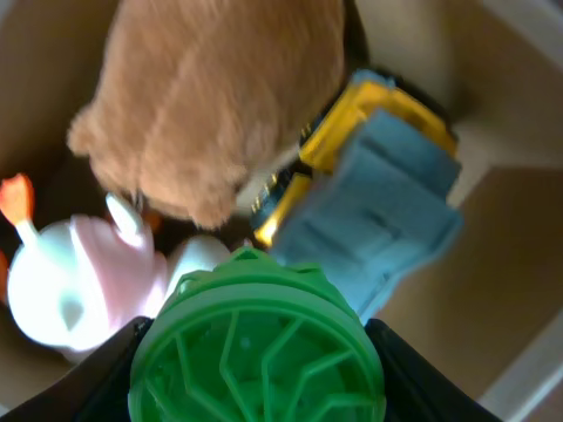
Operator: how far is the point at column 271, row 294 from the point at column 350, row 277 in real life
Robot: Roughly 7.2 cm.
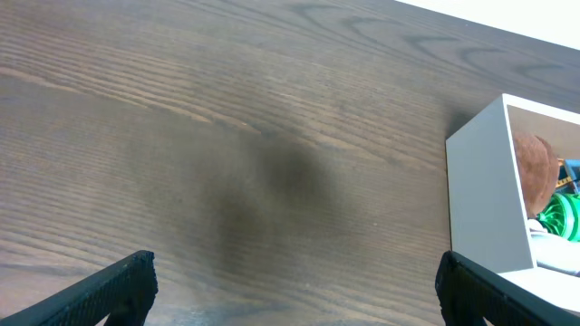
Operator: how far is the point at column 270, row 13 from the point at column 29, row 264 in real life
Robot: Roughly 43.7 cm.
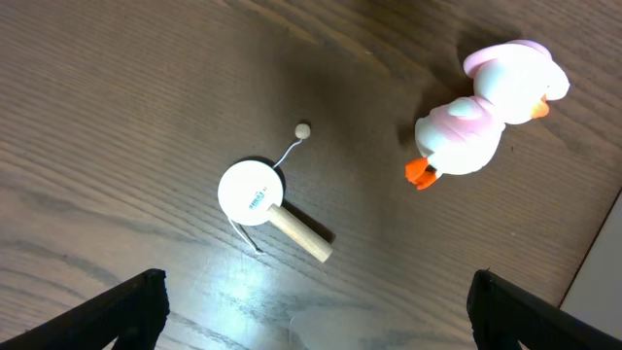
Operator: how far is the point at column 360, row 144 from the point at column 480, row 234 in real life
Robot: Roughly 12.7 cm.
